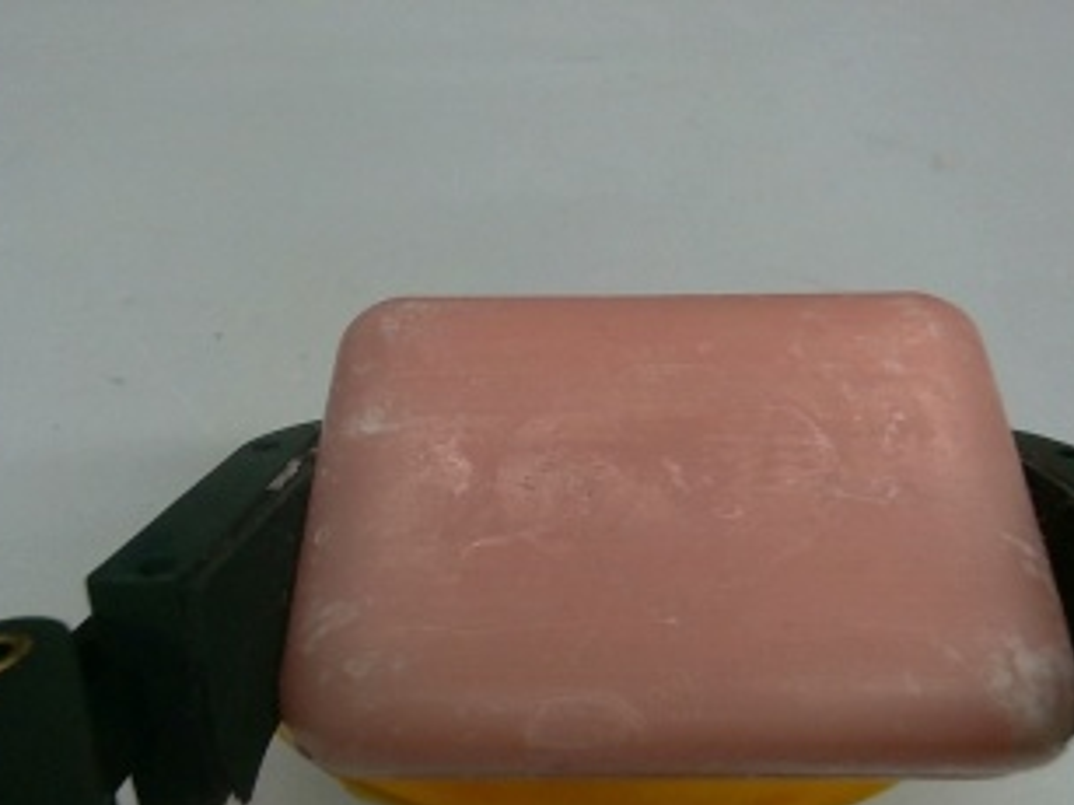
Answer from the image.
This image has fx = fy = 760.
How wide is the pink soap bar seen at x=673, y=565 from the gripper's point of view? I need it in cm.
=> 4.9
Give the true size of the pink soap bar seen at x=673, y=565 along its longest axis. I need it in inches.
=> 2.8
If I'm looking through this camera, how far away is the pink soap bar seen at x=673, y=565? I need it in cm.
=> 7.1
